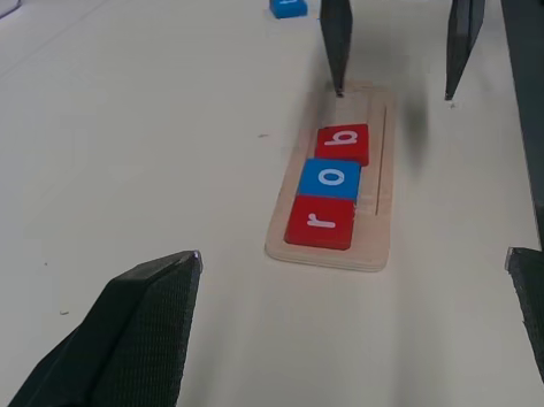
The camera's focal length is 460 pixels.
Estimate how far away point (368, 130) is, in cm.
27.6
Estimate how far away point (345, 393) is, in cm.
17.9
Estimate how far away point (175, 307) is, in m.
0.09
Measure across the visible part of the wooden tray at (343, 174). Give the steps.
True size ≈ 6.2 cm
Opposite edges: (287, 169), (392, 179)
Size in the image = √((392 − 287)² + (179 − 169)²) = 105 px
